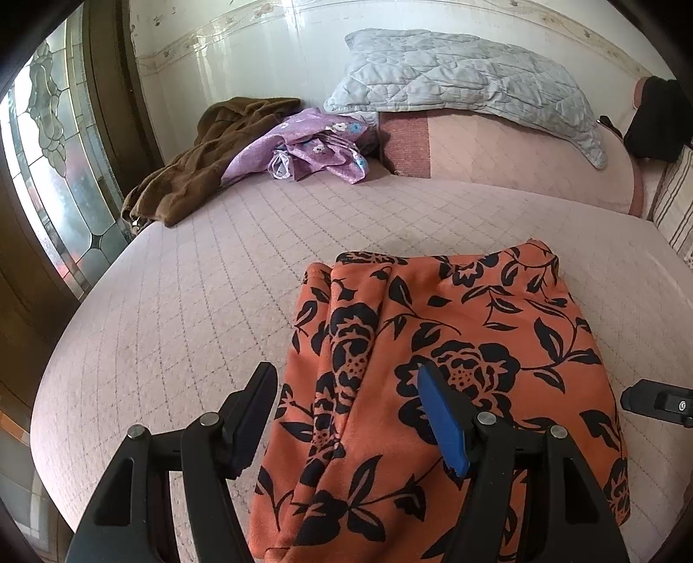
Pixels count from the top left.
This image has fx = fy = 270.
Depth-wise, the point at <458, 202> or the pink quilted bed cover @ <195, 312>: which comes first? the pink quilted bed cover @ <195, 312>
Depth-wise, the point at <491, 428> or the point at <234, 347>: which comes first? the point at <491, 428>
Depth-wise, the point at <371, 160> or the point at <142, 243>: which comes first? the point at <142, 243>
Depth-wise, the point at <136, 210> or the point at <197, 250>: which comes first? the point at <197, 250>
